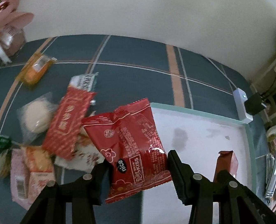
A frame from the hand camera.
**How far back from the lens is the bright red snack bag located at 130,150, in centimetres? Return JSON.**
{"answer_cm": 9.3}

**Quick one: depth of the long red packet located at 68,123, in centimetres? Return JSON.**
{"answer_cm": 16.6}

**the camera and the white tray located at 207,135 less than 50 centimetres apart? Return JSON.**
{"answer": true}

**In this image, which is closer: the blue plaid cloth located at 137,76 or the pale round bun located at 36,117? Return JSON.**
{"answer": "pale round bun"}

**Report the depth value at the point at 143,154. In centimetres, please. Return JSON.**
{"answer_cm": 9.3}

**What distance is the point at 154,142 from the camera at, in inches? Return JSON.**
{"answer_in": 3.9}

